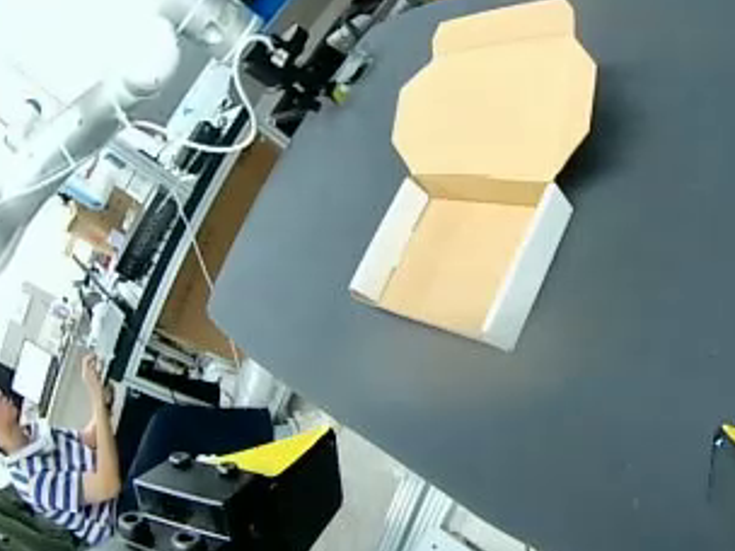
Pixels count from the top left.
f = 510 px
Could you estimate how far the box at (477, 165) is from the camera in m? 0.468 m
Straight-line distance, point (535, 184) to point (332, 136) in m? 0.514 m
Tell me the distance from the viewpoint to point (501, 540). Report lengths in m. 1.050 m
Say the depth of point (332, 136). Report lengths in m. 0.861 m
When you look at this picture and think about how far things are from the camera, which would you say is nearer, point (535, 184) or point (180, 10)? point (535, 184)
